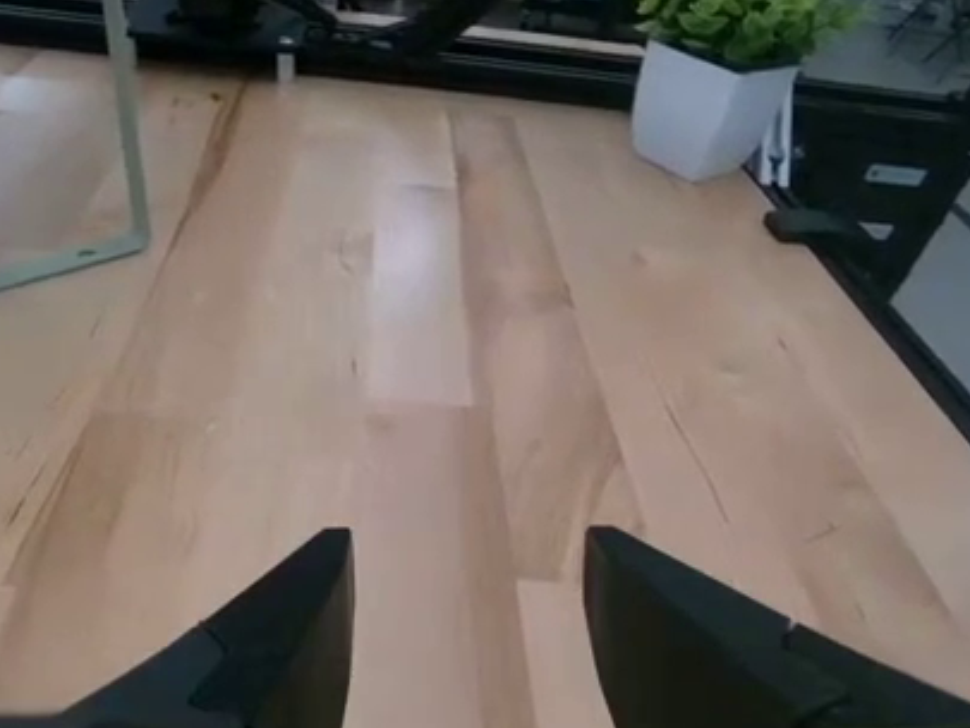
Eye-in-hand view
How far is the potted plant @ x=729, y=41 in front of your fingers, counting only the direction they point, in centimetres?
Approx. 37.3 centimetres.
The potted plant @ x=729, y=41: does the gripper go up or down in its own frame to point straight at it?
Move the gripper up.
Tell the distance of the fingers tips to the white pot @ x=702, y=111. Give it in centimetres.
About 42.6 centimetres straight-line.
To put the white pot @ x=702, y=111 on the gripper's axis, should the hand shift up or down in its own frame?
Shift up.
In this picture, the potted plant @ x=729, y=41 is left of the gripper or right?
Right for the potted plant @ x=729, y=41.
